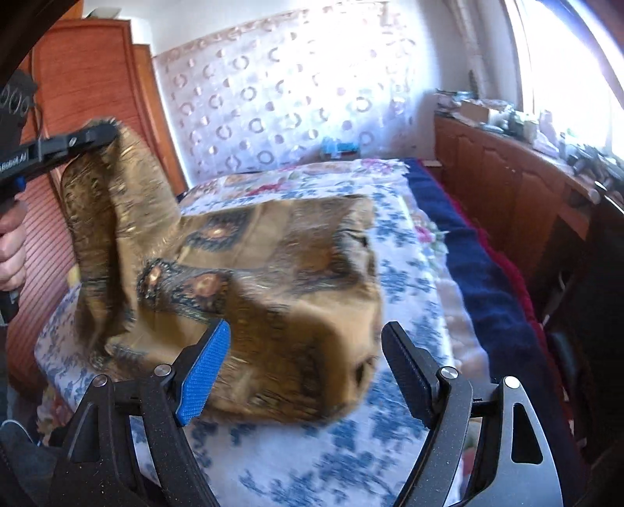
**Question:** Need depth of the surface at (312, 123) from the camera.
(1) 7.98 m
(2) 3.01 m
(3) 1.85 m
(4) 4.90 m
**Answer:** (3)

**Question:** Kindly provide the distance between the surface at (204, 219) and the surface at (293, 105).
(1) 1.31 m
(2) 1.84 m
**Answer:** (2)

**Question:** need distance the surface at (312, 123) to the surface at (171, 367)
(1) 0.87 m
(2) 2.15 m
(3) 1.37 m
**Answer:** (2)

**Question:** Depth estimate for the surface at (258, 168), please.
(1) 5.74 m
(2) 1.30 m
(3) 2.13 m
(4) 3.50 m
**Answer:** (3)

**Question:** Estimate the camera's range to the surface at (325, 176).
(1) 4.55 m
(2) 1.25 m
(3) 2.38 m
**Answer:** (2)

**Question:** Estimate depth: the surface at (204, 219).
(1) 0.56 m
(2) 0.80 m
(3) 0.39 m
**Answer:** (3)

